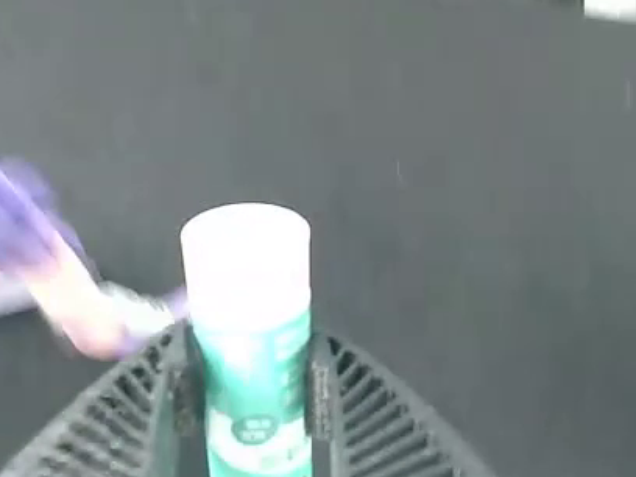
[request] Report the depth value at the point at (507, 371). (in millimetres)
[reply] Roughly 313 mm
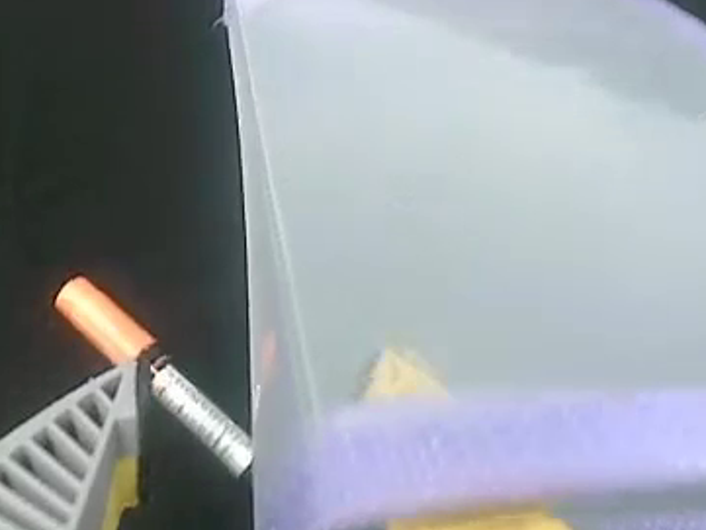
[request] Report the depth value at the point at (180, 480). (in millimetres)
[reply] Roughly 197 mm
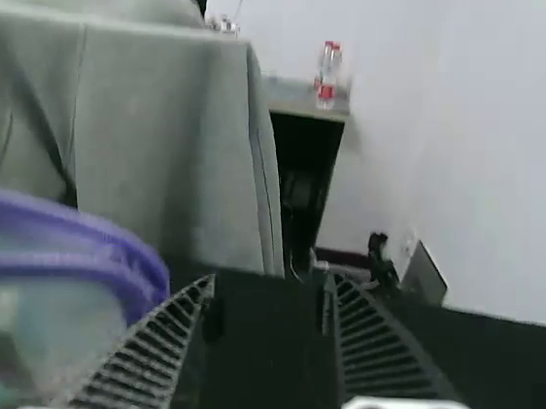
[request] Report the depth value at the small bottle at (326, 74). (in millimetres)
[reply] Roughly 1768 mm
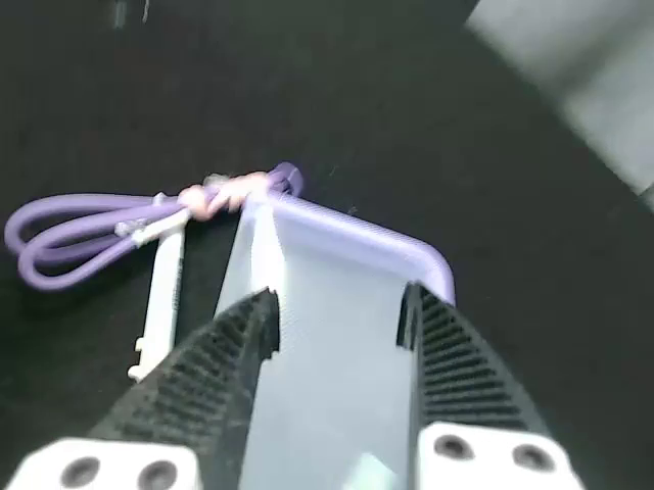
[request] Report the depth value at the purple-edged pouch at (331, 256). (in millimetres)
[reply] Roughly 276 mm
